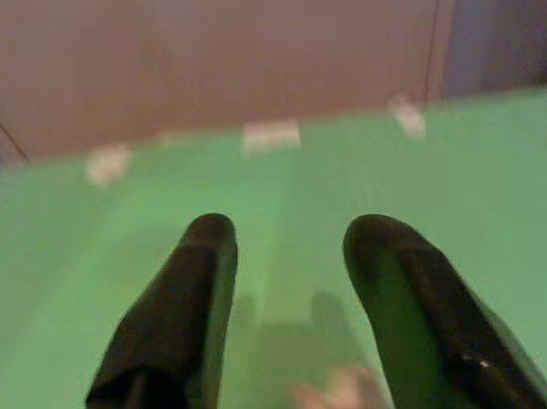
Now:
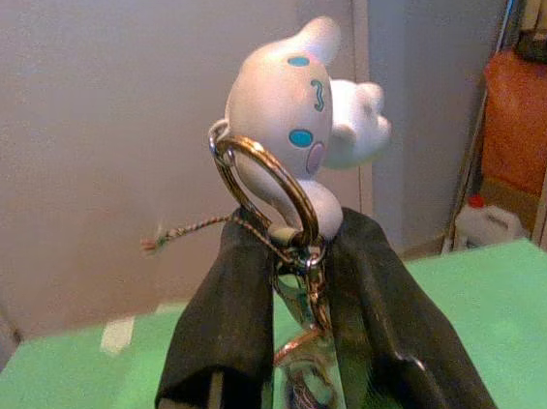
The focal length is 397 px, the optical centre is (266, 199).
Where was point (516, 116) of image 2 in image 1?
out of view
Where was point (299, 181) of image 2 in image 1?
moved
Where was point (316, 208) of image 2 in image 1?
moved
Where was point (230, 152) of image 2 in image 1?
moved
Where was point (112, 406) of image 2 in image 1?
[87, 246]
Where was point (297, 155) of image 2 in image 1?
moved
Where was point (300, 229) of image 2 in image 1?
moved
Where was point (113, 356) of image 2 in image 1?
[99, 189]
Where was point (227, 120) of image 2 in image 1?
moved
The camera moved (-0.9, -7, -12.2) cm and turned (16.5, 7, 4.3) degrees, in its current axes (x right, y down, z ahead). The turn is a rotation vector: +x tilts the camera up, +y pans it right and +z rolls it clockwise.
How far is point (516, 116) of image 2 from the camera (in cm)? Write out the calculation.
Match in image 1: out of view, so can't triangulate
Depth ≈ 88.0 cm
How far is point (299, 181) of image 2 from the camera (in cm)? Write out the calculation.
Match in image 1: it moved, so can't triangulate
Depth ≈ 8.9 cm
